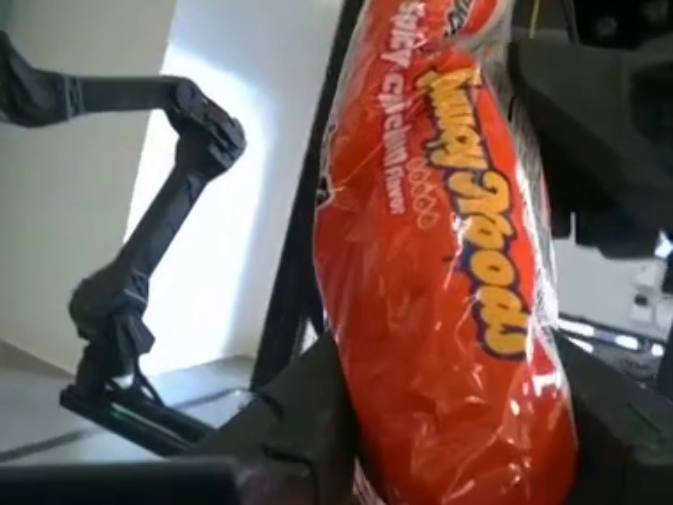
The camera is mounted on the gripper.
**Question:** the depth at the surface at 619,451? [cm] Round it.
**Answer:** 6

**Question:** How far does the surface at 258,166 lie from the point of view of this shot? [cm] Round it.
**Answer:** 286

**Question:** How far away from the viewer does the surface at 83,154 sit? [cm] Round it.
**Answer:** 247

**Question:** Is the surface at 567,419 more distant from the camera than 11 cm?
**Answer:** No.

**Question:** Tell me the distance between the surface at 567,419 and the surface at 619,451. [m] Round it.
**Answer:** 0.01

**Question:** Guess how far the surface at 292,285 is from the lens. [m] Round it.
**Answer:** 0.59

